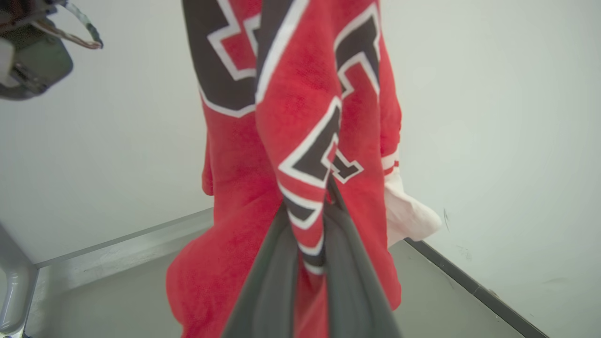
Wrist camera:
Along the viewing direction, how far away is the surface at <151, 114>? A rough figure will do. 565 millimetres
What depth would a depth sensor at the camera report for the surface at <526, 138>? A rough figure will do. 503 millimetres
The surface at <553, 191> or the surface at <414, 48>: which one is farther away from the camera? the surface at <414, 48>
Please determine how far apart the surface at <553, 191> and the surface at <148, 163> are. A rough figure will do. 964 millimetres
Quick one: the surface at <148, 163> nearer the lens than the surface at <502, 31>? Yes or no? no
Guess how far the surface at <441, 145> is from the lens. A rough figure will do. 663 millimetres
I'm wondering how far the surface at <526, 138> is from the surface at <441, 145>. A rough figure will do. 189 millimetres
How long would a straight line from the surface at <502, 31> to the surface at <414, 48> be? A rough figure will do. 214 millimetres
